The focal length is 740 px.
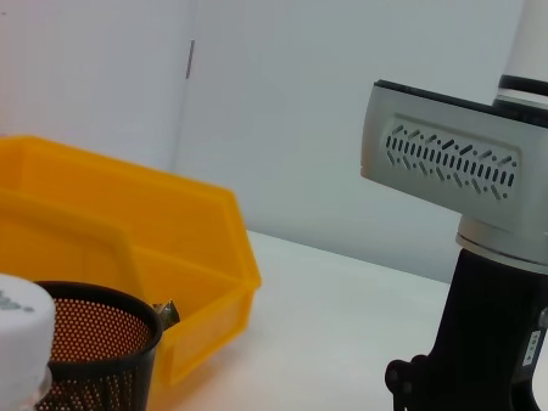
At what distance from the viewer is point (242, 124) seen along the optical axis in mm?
865

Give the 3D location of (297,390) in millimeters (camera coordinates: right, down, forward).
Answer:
(17, 129, 516)

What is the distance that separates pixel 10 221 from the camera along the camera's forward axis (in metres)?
0.44

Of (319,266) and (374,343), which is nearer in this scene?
(374,343)

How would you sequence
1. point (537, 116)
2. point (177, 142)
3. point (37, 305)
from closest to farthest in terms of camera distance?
1. point (37, 305)
2. point (537, 116)
3. point (177, 142)

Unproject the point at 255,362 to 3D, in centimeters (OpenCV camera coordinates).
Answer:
(-1.4, 11.6, 54.5)

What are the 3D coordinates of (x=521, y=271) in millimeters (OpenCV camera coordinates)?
(106, 28, 317)

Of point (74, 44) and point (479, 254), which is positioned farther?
point (74, 44)

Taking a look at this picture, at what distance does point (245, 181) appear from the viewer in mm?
882

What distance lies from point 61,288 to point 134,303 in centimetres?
3.6

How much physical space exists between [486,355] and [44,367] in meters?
0.23

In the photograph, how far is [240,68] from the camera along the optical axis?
848 millimetres

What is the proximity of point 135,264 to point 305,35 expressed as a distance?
480 mm

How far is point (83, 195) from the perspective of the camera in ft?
1.87

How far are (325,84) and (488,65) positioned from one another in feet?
0.58

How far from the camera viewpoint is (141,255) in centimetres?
55.1

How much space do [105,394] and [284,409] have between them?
0.686 ft

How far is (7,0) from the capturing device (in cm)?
54.9

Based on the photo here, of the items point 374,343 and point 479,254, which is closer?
point 479,254

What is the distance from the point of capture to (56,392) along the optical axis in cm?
29.2

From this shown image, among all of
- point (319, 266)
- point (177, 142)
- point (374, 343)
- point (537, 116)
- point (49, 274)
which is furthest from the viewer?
point (177, 142)

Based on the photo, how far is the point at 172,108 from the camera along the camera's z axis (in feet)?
2.81

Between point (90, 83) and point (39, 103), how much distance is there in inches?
2.91
